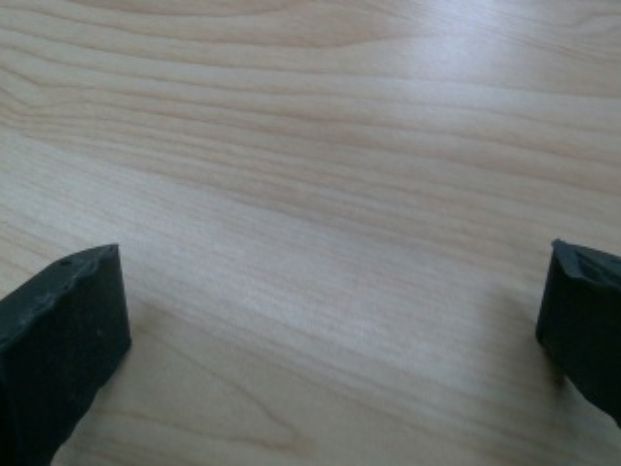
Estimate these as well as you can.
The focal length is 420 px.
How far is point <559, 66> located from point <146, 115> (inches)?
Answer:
5.1 in
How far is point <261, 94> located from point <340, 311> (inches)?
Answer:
2.8 in
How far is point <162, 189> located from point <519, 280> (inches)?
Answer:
3.7 in
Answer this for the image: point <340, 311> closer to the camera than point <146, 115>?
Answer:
yes
